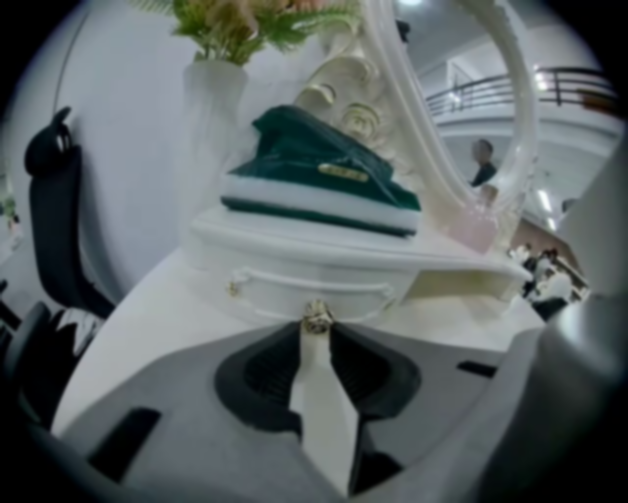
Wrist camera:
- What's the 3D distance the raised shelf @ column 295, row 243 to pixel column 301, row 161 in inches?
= 2.1
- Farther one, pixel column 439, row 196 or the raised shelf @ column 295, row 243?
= pixel column 439, row 196
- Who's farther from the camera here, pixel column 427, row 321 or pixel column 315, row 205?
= pixel column 427, row 321
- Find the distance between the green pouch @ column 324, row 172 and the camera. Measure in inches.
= 3.4
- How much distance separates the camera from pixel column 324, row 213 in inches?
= 3.9
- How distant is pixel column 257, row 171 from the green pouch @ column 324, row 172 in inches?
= 1.7
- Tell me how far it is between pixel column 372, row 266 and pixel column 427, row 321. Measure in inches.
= 6.2
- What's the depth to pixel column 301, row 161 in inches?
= 3.4
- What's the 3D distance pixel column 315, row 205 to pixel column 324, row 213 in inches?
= 0.3
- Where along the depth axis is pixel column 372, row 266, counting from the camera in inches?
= 3.8
